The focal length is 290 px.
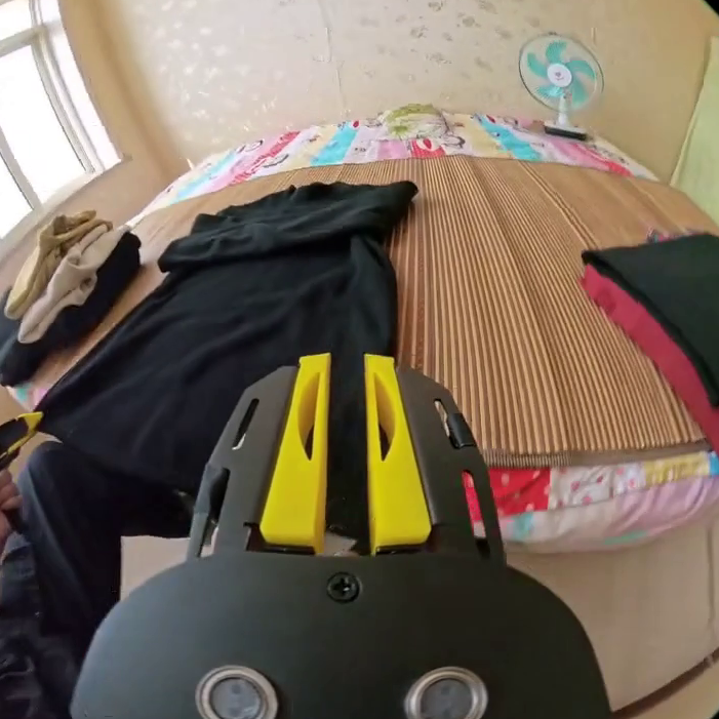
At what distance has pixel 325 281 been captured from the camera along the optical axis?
0.471 metres

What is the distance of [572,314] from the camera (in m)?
0.370

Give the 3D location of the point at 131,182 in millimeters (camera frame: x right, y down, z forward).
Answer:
(-1625, -1306, 1443)

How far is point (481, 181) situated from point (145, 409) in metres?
0.940

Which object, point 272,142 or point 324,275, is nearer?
point 324,275

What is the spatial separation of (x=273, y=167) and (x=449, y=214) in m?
0.897

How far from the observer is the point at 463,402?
0.313m

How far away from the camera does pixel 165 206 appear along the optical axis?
110.1 cm

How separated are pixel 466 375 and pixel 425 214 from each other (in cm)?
42.7

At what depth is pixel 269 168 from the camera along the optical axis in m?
1.065

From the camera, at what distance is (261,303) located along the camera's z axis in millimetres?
458

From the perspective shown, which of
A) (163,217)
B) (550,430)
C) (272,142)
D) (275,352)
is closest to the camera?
(550,430)

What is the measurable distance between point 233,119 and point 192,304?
1.916 metres

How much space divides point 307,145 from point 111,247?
1121mm

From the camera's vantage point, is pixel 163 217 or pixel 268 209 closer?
pixel 268 209

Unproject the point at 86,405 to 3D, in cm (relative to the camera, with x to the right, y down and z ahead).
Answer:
(-49.8, 8.3, 37.6)

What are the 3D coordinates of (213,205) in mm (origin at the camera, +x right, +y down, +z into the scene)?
(-530, -572, 893)

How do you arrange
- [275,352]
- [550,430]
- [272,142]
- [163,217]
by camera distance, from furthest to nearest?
[272,142] → [163,217] → [275,352] → [550,430]

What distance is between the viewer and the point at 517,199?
60.2 cm

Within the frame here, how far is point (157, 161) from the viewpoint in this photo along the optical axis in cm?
157.7

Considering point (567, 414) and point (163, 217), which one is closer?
point (567, 414)

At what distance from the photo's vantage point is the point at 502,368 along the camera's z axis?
0.335 meters

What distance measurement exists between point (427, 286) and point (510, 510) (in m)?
0.334
